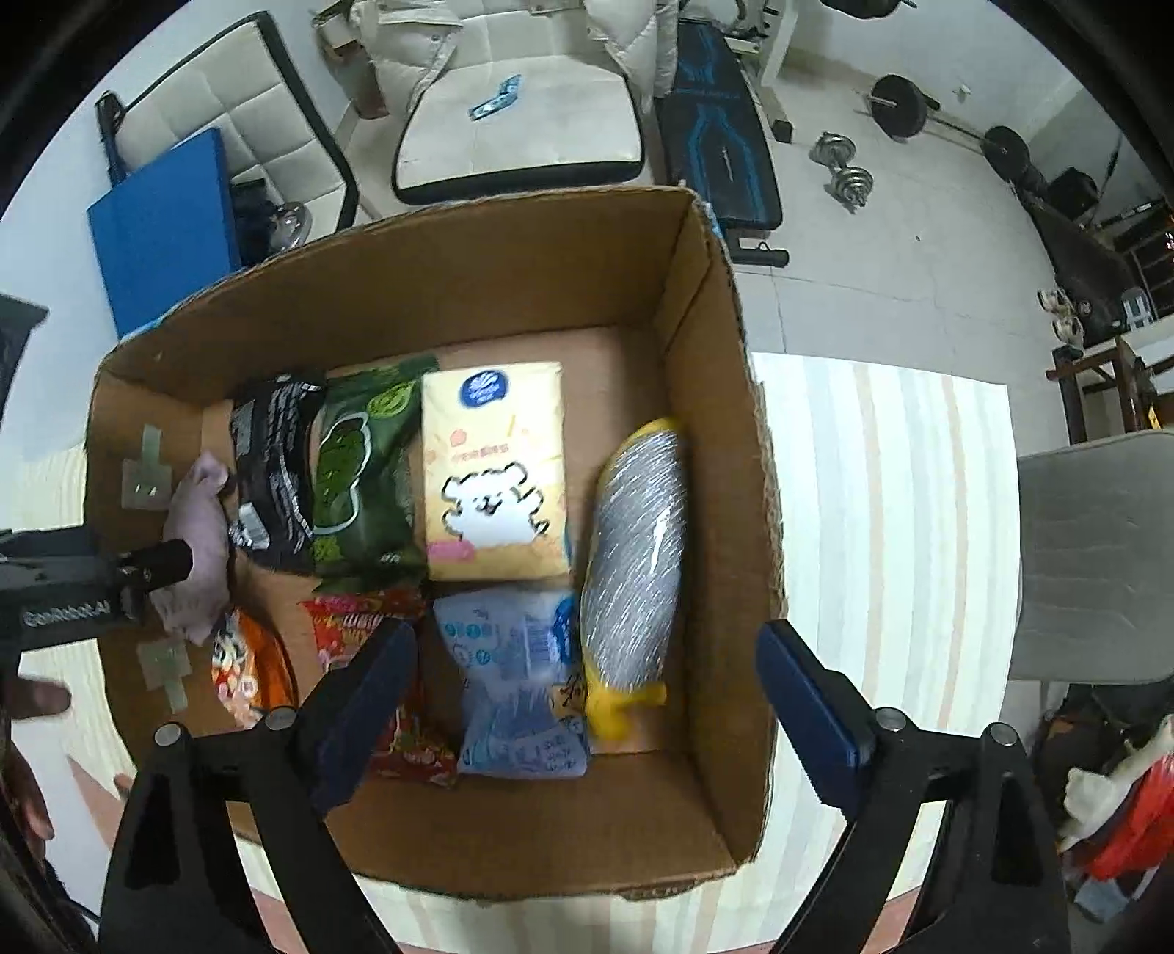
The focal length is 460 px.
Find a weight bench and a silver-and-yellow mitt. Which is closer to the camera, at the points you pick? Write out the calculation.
Weight bench: pixel (723, 161), depth ≈ 81.4 cm
Silver-and-yellow mitt: pixel (634, 565), depth ≈ 18.3 cm
Depths: 18.3 < 81.4
Closer to the camera: silver-and-yellow mitt
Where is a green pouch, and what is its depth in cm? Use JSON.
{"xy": [360, 470], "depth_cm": 17.2}
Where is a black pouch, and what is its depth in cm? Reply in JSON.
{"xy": [268, 470], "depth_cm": 19.5}
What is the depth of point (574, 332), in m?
0.215
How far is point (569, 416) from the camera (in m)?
0.216
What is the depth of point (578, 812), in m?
0.164
